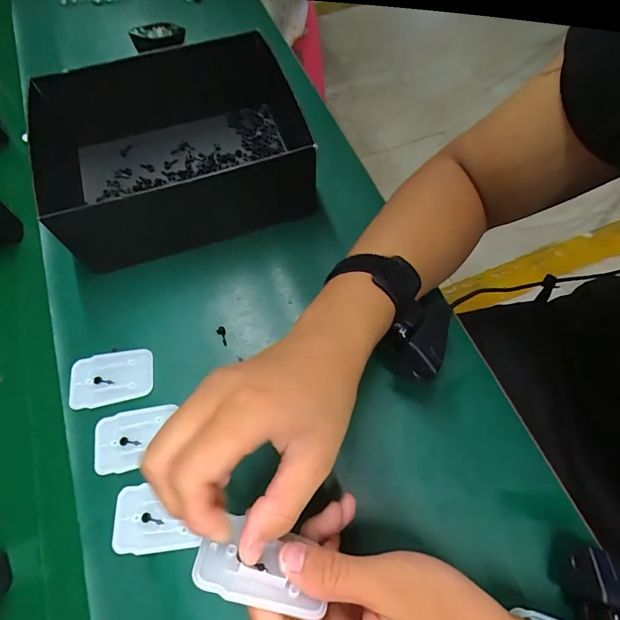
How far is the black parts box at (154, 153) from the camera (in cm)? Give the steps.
Endpoints: (34, 189), (309, 129)
True size ~ 29.6 cm
Size in pixels = sqrt((309 - 34)**2 + (189 - 129)**2) = 281 px
Focal length ~ 390 px
Depth = focal length * true size / size in pixels = 390 * 29.6 / 281 = 41.1 cm
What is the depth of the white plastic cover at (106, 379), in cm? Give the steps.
Endpoints: (69, 386), (153, 372)
True size ~ 7.3 cm
Size in pixels = sqrt((153 - 69)**2 + (386 - 372)**2) = 85 px
Depth = focal length * true size / size in pixels = 390 * 7.3 / 85 = 33.5 cm
